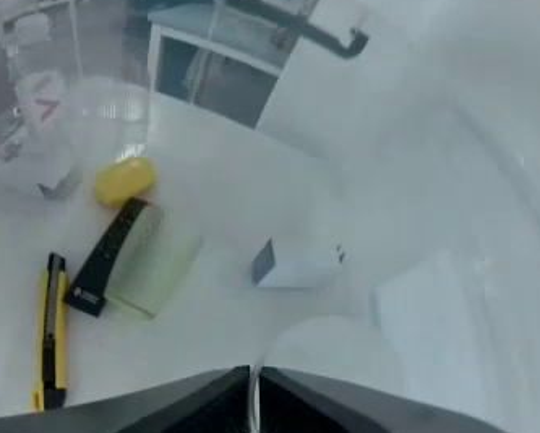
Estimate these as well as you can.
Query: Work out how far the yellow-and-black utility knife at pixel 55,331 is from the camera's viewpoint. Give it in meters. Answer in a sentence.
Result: In this image, the depth of the yellow-and-black utility knife at pixel 55,331 is roughly 0.166 m.
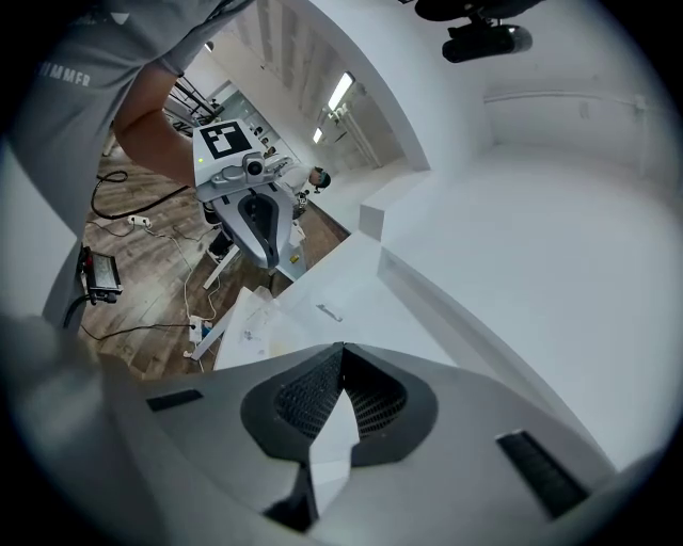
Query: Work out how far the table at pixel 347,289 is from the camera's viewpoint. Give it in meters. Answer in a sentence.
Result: In this image, the depth of the table at pixel 347,289 is roughly 1.056 m.
